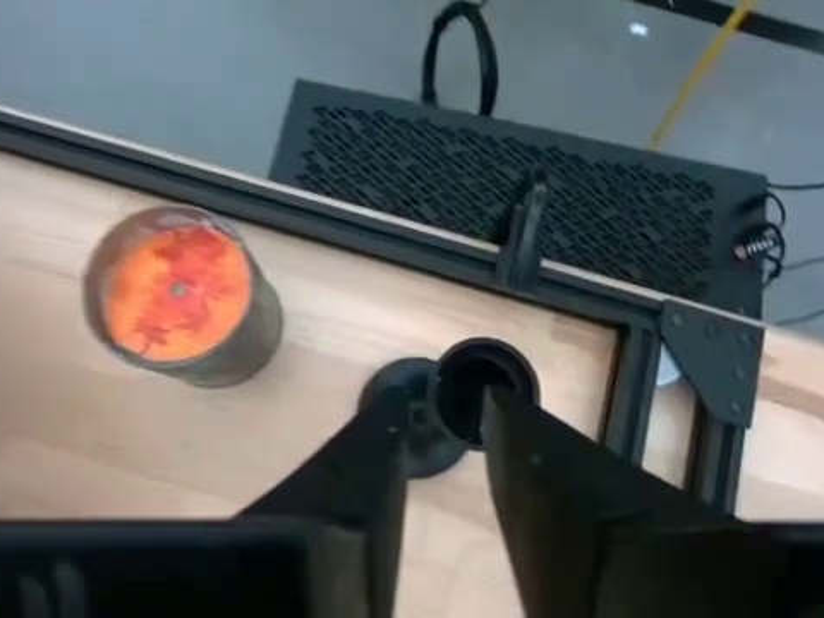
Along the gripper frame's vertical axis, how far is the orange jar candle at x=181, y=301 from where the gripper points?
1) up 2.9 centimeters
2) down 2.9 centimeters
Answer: 2) down 2.9 centimeters
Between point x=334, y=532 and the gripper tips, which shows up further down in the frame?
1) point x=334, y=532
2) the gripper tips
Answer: 1) point x=334, y=532
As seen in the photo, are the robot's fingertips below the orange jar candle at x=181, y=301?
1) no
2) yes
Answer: 2) yes
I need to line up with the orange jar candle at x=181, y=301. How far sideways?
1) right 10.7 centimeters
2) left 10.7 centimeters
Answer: 2) left 10.7 centimeters
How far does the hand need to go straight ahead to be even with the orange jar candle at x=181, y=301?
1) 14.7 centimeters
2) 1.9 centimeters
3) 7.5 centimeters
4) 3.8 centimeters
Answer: 1) 14.7 centimeters
